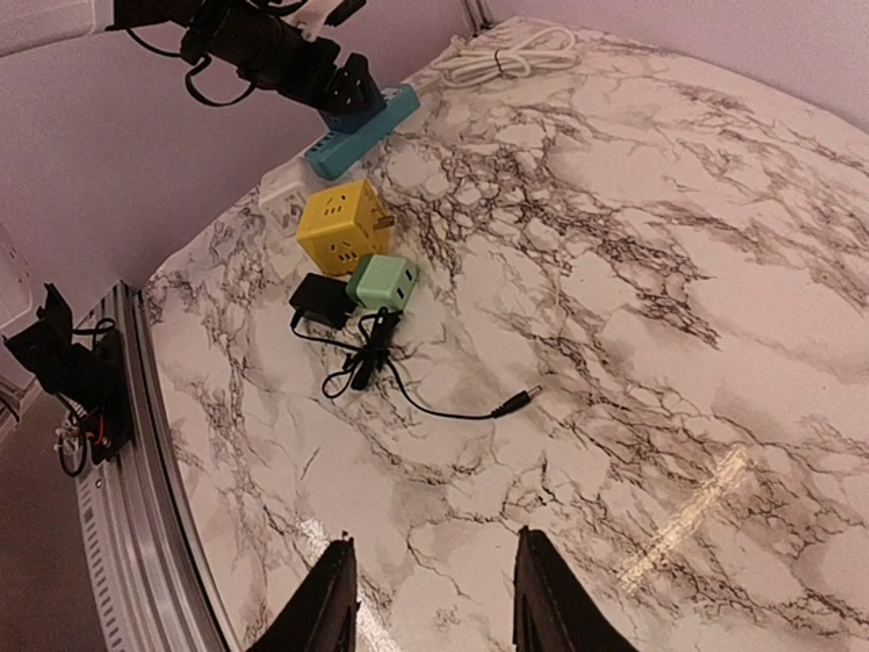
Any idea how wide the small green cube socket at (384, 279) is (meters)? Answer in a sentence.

The estimated width of the small green cube socket at (384, 279) is 0.048 meters.

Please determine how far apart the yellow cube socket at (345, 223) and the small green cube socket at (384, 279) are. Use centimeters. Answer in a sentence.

The direct distance between the yellow cube socket at (345, 223) and the small green cube socket at (384, 279) works out to 5.7 centimeters.

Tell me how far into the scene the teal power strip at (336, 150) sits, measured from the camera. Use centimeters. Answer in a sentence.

The z-distance from the camera to the teal power strip at (336, 150) is 50.9 centimeters.

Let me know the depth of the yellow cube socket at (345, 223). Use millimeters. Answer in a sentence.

The yellow cube socket at (345, 223) has a depth from the camera of 369 millimeters.

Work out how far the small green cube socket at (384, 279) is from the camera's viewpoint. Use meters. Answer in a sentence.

The z-distance from the camera to the small green cube socket at (384, 279) is 0.363 meters.

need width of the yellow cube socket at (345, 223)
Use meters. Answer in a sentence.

Edge to edge, the yellow cube socket at (345, 223) spans 0.078 meters.

